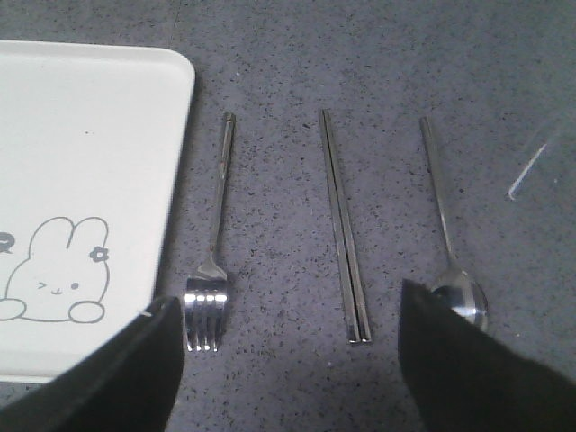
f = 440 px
<question>What's the depth of point (339, 291) in this frame?</question>
<answer>From where the picture was taken, point (339, 291) is about 27.9 centimetres away.</answer>
<question>i need the depth for point (265, 68)</question>
<answer>The depth of point (265, 68) is 38.7 centimetres.</answer>
<question>Taking point (179, 174) as the closer one, how much farther is point (452, 93)?</question>
<answer>Measured from the camera, point (452, 93) sits behind point (179, 174) by 5.5 centimetres.</answer>
<question>How far apart are point (179, 174) and point (265, 68) in real space, point to point?</question>
<answer>The straight-line distance between point (179, 174) and point (265, 68) is 13.0 centimetres.</answer>
<question>Camera-wise, point (456, 317) or point (383, 278), which is closer?</question>
<answer>For point (456, 317) versus point (383, 278), closer to the camera is point (456, 317).</answer>
<question>Depth estimate for point (352, 155), please.</question>
<answer>In this image, the depth of point (352, 155) is roughly 33.9 centimetres.</answer>
